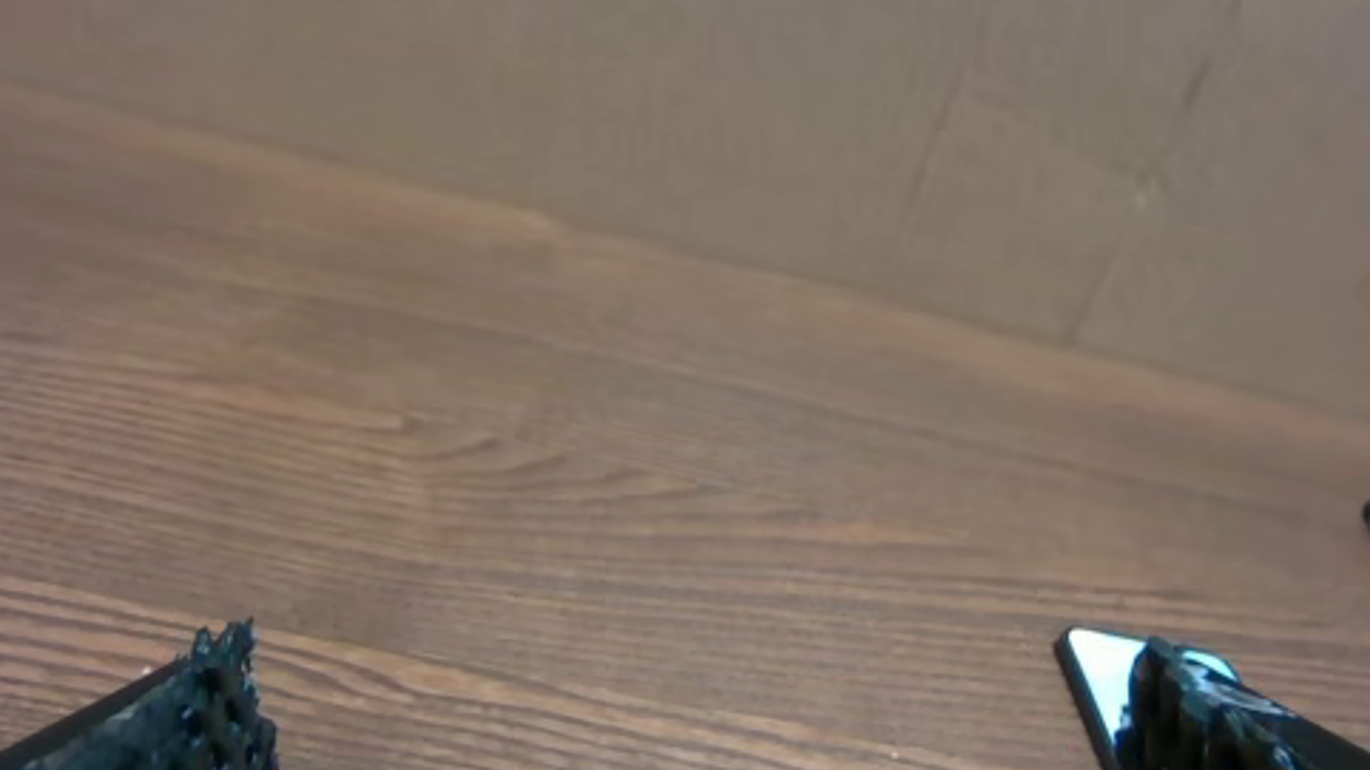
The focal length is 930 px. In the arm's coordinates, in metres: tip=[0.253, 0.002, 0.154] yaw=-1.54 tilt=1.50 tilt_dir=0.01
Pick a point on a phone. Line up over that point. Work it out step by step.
Phone: pixel (1098, 654)
Going straight down, the gripper lands: below the image
Error right in the image ≈ 0.209 m
Error up in the image ≈ 0.193 m
Image right, in the arm's axes = (cos(yaw), sin(yaw)) = (cos(-1.54), sin(-1.54)) = (0.031, -1.000)
Image up, in the arm's axes = (-sin(yaw), cos(yaw)) = (1.000, 0.031)
Move = error right × image right + error up × image up = 0.209 × (0.031, -1.000) + 0.193 × (1.000, 0.031) = (0.199, -0.203) m
New position = tip + move = (0.253, 0.002) + (0.199, -0.203) = (0.452, -0.201) m
Length of the move = √(0.199² + (-0.203)²) = 0.284 m
Lined up before moving (within 0.02 m)? 0.284 ≥ 0.02, so no
